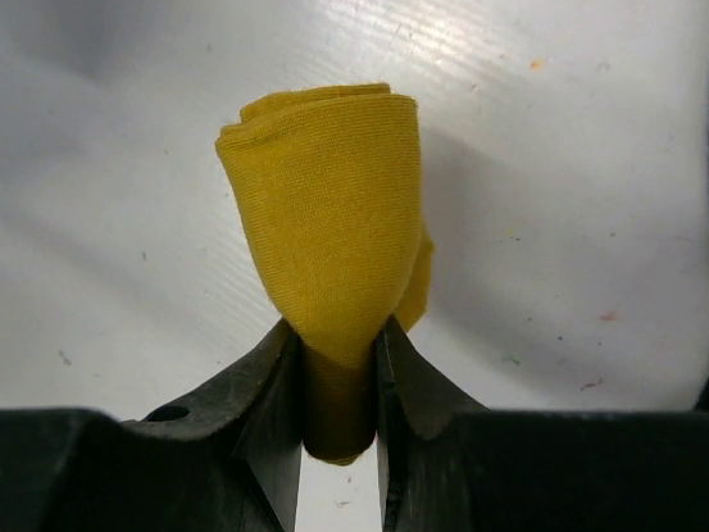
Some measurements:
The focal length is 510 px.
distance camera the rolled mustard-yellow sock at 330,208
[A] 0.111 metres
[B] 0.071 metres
[A]
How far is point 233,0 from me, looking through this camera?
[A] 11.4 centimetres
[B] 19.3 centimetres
[B]
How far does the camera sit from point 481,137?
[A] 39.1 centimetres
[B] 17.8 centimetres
[B]
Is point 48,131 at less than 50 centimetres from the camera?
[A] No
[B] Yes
[B]
